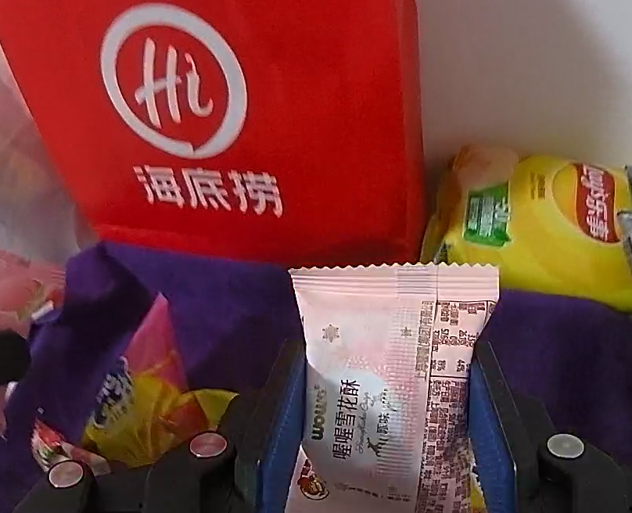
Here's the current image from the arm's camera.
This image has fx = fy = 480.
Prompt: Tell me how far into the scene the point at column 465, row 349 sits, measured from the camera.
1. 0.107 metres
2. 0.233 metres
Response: 1

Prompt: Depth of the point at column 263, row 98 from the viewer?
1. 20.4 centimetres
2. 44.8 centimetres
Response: 1

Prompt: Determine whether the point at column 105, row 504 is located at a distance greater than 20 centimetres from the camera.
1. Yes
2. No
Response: 2

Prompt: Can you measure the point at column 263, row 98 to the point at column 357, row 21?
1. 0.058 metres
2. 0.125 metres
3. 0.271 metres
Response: 1

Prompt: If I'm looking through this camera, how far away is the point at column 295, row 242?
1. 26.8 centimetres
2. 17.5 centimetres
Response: 1

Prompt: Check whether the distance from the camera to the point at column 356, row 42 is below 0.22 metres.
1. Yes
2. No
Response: 1

